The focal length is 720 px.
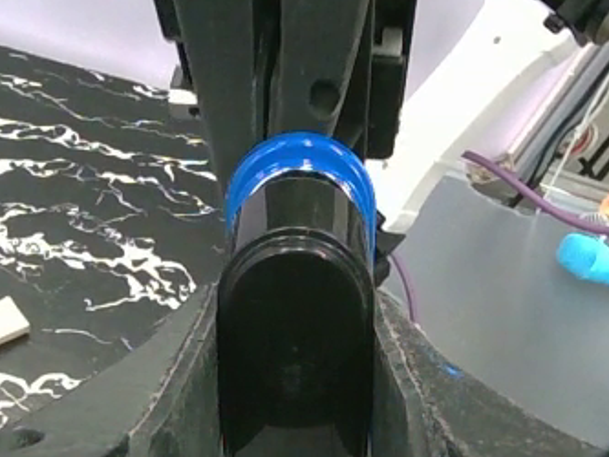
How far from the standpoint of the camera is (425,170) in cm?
51.9

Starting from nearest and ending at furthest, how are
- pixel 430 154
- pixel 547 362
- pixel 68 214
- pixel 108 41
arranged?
pixel 430 154, pixel 68 214, pixel 547 362, pixel 108 41

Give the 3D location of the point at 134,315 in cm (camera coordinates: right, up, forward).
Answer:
(-14.2, -7.2, 59.9)

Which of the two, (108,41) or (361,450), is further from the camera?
(108,41)

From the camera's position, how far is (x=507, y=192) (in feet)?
2.862

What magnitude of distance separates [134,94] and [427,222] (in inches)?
13.91

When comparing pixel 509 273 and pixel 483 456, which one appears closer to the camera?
pixel 483 456

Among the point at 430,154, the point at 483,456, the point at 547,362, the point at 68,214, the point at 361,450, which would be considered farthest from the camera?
the point at 547,362

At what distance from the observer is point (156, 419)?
82mm

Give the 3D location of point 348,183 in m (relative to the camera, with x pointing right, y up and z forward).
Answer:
(0.009, 0.010, 0.153)

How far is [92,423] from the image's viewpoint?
0.079 m

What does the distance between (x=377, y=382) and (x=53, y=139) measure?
2.088 feet

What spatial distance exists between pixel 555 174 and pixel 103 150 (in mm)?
531

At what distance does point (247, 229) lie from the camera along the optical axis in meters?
0.131

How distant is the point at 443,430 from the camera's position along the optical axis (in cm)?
7.7

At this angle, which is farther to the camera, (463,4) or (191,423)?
(463,4)

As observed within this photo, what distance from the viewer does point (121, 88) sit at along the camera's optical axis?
784 mm

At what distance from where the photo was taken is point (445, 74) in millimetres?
510

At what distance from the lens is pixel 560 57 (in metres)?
0.495

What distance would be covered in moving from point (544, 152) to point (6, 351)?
0.618m

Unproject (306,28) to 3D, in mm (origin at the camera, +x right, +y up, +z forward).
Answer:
(0, 49, 175)

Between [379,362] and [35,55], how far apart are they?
2.461 feet

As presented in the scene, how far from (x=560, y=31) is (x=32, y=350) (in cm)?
44.9
